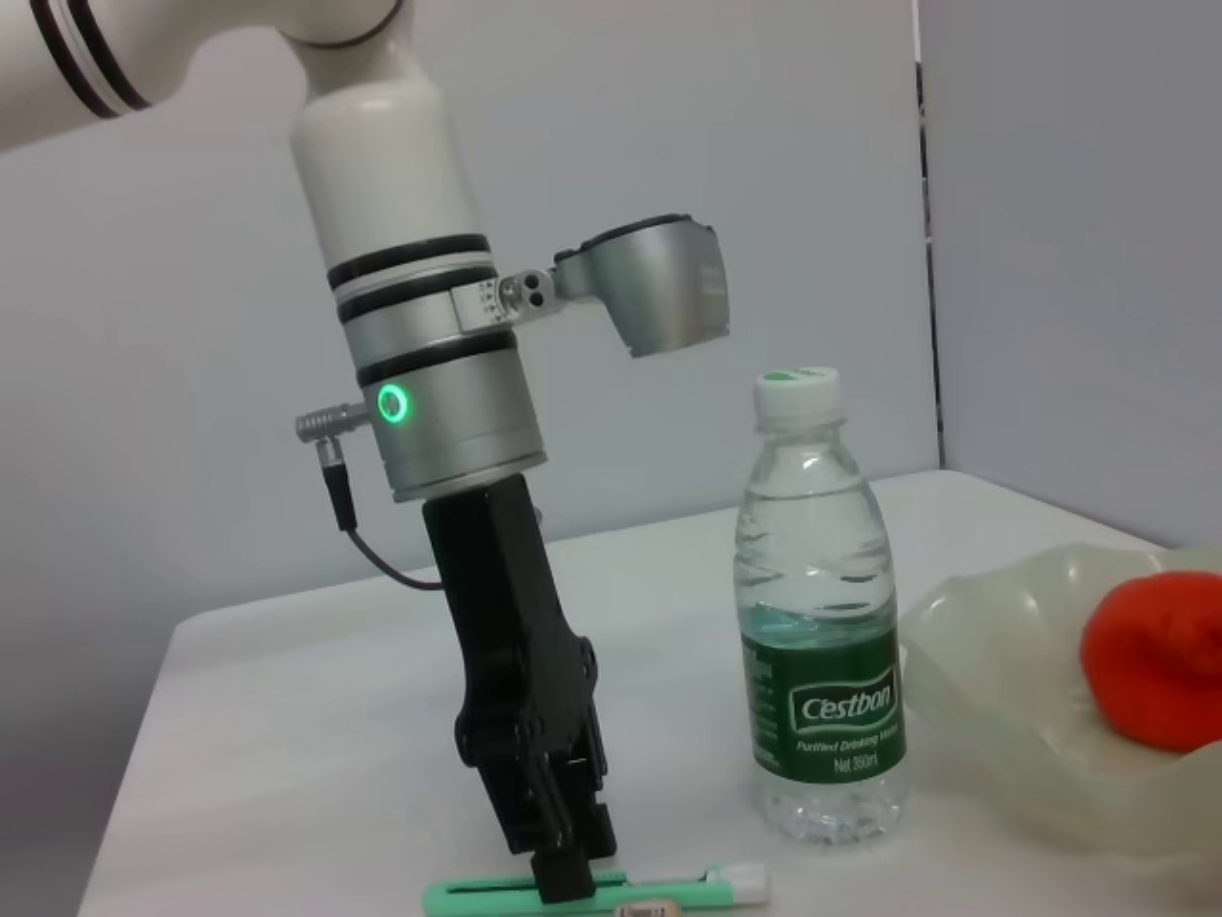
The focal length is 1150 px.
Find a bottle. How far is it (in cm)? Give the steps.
Pixel: (812, 562)
Opposite edges: (795, 371), (838, 845)
Span in the image = sqrt((838 - 795)^2 + (845 - 371)^2) = 476 px
True span ≈ 18.1 cm
Distance from the camera = focal length * true span / span in the image = 1150 * 18.1 / 476 = 43.7 cm
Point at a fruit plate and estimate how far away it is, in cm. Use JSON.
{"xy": [995, 679], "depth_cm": 51.9}
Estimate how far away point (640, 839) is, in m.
0.465
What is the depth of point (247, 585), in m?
0.845
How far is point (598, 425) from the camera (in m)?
0.885
